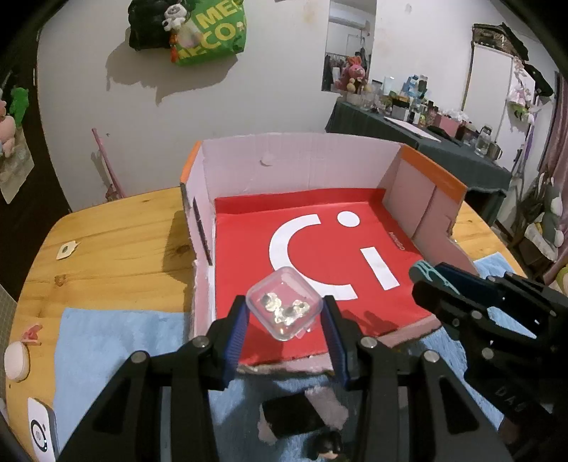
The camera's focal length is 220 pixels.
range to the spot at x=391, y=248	25.5 cm.
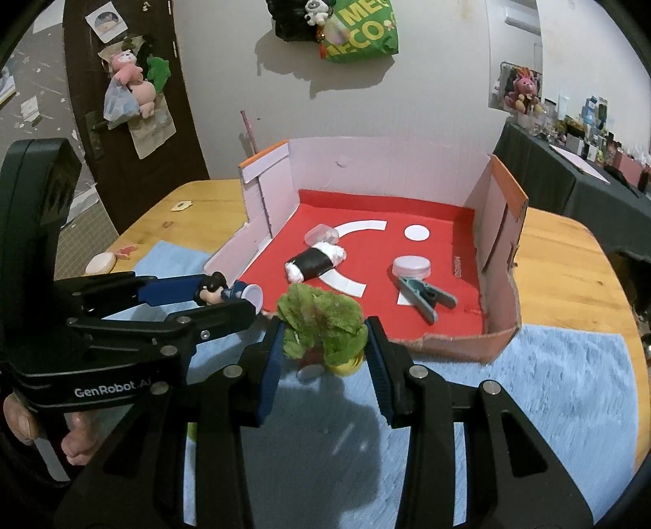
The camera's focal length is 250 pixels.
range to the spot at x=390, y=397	6.8 cm.
